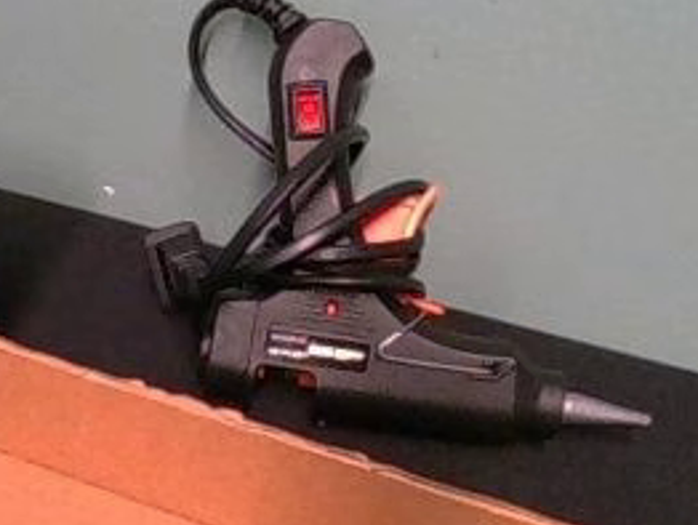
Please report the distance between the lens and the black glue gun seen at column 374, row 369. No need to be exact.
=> 29cm
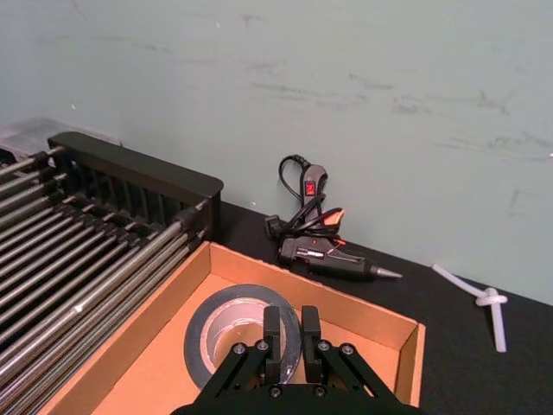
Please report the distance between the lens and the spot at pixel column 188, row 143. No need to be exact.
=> 42cm
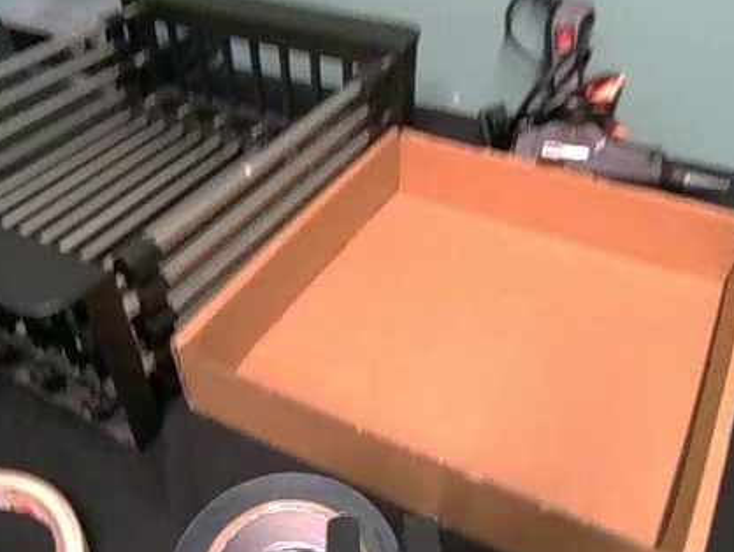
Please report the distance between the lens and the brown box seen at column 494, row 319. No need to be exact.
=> 34cm
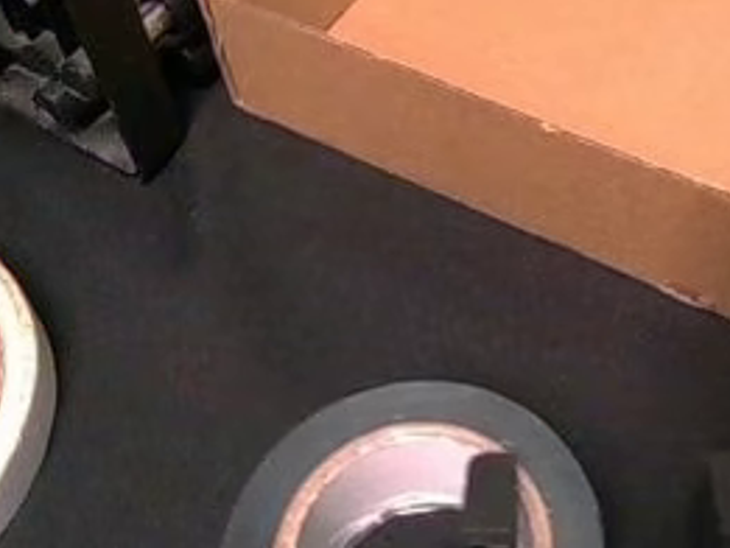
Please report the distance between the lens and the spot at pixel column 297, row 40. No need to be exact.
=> 23cm
